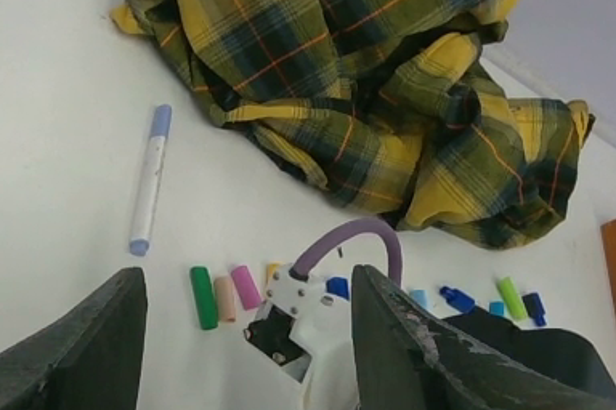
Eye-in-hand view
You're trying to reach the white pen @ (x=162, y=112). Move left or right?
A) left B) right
A
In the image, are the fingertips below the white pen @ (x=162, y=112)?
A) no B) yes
B
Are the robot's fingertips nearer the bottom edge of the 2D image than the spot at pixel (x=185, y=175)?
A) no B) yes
B
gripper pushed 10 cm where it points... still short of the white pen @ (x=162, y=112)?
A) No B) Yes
B
